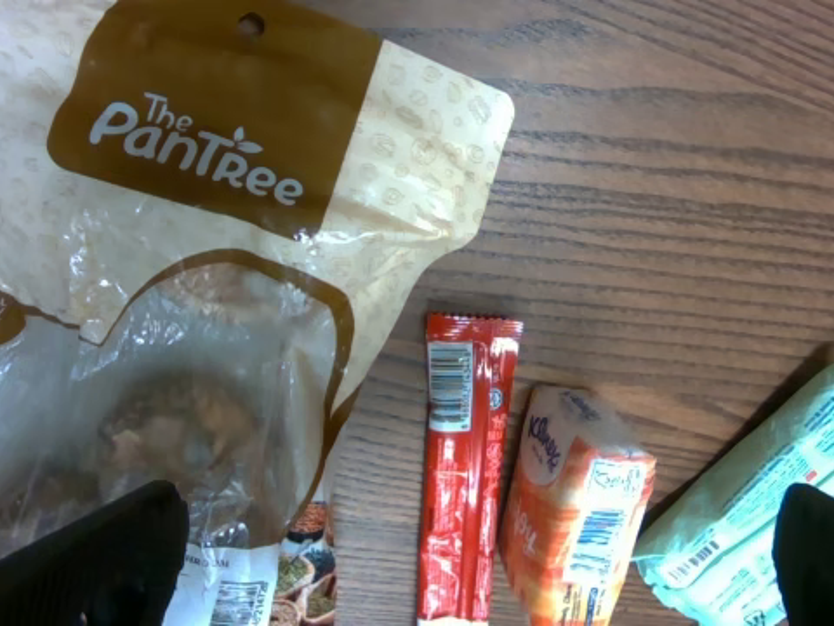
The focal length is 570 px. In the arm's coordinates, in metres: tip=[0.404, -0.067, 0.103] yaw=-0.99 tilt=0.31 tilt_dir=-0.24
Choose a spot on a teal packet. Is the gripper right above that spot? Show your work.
Teal packet: pixel (833, 444)
Going straight down, the gripper lands at: (399, 336)
Offset right in the image: about 0.169 m
Offset up in the image: about -0.047 m
Image right, in the arm's axes = (cos(yaw), sin(yaw)) = (cos(-0.99), sin(-0.99)) = (0.549, -0.836)
Image up, in the arm's axes = (-sin(yaw), cos(yaw)) = (0.836, 0.549)
Move = offset right * image right + offset up * image up = 0.169 * (0.549, -0.836) + (-0.047) * (0.836, 0.549) = (0.053, -0.167) m
Target = tip + move = (0.404, -0.067) + (0.053, -0.167) = (0.457, -0.234) m
Length of the move = sqrt(0.053^2 + (-0.167)^2) = 0.175 m
Lined up (within 0.02 m)? 0.175 >= 0.02, so no
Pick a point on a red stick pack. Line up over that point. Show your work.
Red stick pack: pixel (469, 341)
Going straight down, the gripper lands at: (399, 336)
Offset right in the image: about 0.022 m
Offset up in the image: about 0.000 m
Image right, in the arm's axes = (cos(yaw), sin(yaw)) = (cos(-0.99), sin(-0.99)) = (0.549, -0.836)
Image up, in the arm's axes = (-sin(yaw), cos(yaw)) = (0.836, 0.549)
Move = offset right * image right + offset up * image up = 0.022 * (0.549, -0.836) + 0.000 * (0.836, 0.549) = (0.012, -0.018) m
Target = tip + move = (0.404, -0.067) + (0.012, -0.018) = (0.416, -0.085) m
Length of the move = sqrt(0.012^2 + (-0.018)^2) = 0.022 m
Lined up before the move (within 0.02 m)? 0.022 >= 0.02, so no
